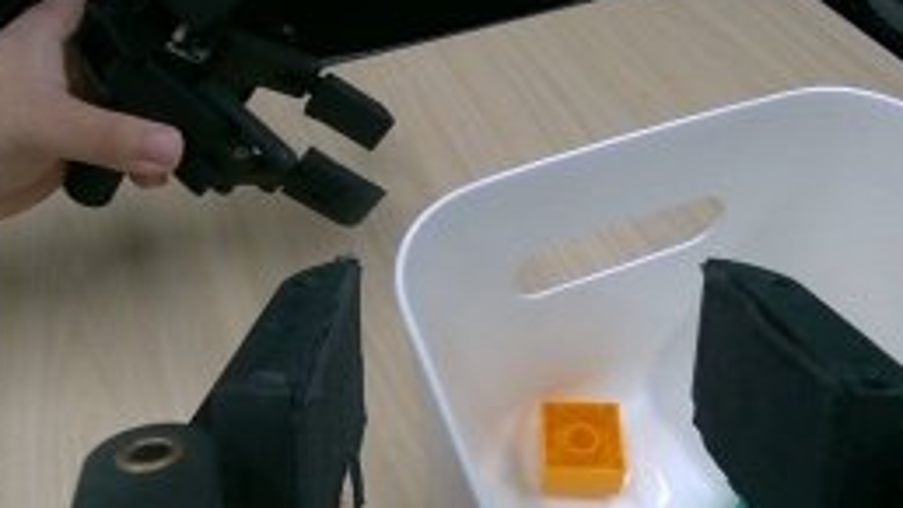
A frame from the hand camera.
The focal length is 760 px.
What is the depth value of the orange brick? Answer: 30.0 cm
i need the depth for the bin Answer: 24.6 cm
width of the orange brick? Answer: 3.3 cm
